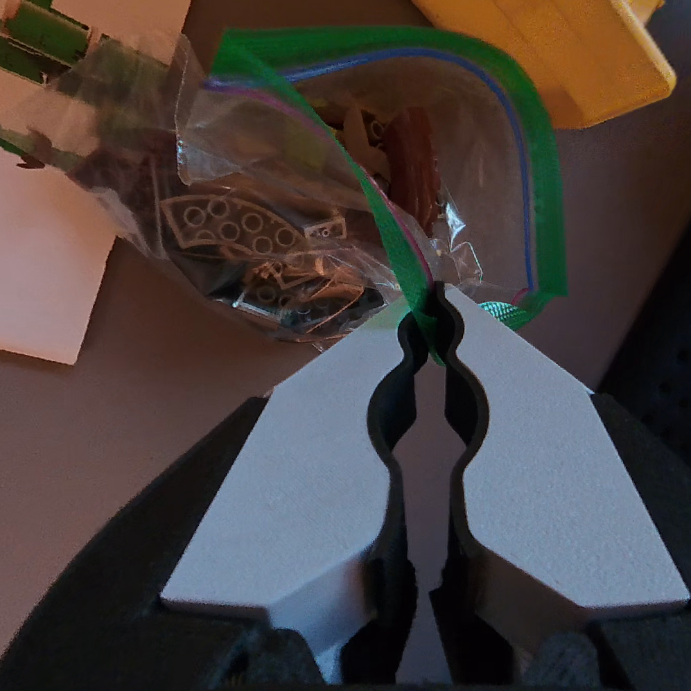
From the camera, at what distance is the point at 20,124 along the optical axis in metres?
0.19

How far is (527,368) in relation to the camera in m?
0.10

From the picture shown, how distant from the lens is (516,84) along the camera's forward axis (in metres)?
0.14

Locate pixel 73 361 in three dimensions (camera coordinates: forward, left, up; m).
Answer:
(0.215, 0.090, -0.005)

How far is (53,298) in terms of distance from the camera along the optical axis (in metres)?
0.21

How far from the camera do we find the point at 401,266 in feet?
0.40

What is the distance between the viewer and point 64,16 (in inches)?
7.47

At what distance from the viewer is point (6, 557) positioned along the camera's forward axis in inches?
8.77

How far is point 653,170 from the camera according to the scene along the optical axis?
0.939 feet

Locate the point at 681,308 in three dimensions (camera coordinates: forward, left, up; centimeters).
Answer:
(29.3, -19.8, 2.3)

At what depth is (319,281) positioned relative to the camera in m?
0.18

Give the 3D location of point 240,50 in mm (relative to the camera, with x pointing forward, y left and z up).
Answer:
(124, 20, 64)
